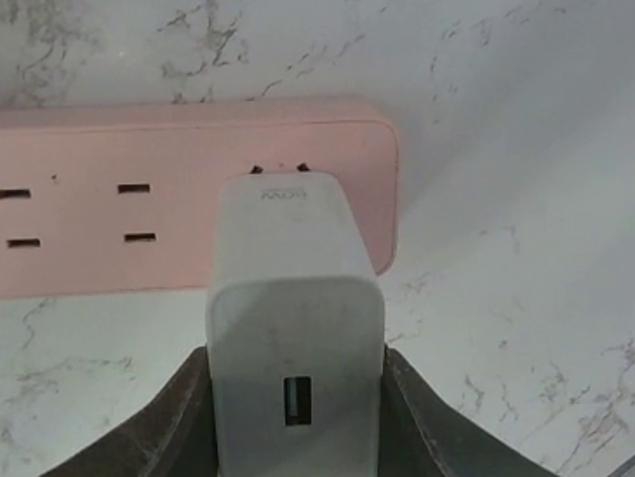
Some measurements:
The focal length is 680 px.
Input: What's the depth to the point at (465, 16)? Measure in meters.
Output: 0.183 meters
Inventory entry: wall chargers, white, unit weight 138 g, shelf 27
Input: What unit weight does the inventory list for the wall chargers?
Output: 138 g
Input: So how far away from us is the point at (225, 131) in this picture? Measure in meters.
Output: 0.160 meters
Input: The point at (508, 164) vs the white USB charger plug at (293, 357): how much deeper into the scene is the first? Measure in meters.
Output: 0.079 meters
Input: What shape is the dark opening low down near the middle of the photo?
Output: A narrow upright rectangle
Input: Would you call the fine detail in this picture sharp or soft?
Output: Soft
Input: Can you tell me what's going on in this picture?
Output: A dark gripper is holding a white charger-like block against the right end of a pink power strip. The strip lies on a pale surface with grey, marble-like veins. More of the strip's slots are visible to the left.
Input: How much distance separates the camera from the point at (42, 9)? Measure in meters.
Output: 0.170 meters
